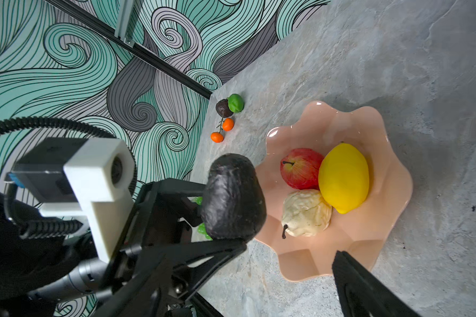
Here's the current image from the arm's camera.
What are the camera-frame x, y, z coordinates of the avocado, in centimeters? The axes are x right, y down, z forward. (-1.3, 2.9, 13.4)
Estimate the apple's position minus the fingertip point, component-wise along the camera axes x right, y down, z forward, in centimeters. (7.4, -3.6, 18.0)
